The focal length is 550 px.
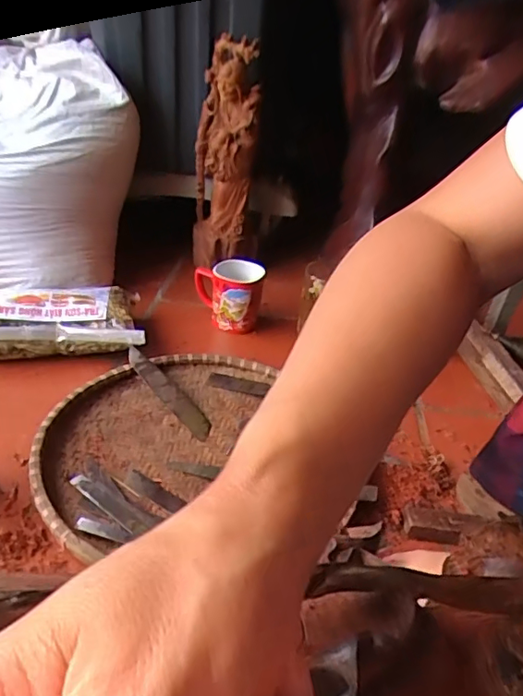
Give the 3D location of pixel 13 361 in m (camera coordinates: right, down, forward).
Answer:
(-0.322, 0.017, 0.713)

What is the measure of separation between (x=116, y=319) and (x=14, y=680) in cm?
63.1

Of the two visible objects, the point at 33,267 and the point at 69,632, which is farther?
the point at 33,267

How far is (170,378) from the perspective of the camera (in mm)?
696

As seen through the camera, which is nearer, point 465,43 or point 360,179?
point 465,43

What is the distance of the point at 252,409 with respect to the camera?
2.207ft

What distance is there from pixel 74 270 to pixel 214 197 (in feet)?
0.837

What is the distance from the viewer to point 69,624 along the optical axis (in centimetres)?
12.2

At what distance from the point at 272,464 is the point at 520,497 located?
0.192 m

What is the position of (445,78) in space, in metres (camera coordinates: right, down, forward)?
(0.270, -0.396, 0.806)

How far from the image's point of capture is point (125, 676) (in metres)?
0.113

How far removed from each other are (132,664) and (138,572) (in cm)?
2.1

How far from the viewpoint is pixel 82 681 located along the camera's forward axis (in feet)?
0.372

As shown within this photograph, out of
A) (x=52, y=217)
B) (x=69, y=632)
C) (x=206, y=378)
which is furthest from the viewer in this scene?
(x=52, y=217)

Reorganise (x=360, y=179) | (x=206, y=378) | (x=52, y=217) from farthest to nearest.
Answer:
(x=360, y=179) > (x=52, y=217) > (x=206, y=378)

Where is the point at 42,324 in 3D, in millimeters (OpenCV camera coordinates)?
(-283, -30, 711)

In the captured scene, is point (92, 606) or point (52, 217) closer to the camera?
point (92, 606)

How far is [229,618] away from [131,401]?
562 mm

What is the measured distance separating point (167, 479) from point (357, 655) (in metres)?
0.386

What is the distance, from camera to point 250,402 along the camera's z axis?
677 mm

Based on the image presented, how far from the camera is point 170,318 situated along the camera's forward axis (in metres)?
0.836

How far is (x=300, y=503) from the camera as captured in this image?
165 mm

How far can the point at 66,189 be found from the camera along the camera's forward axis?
2.687 ft
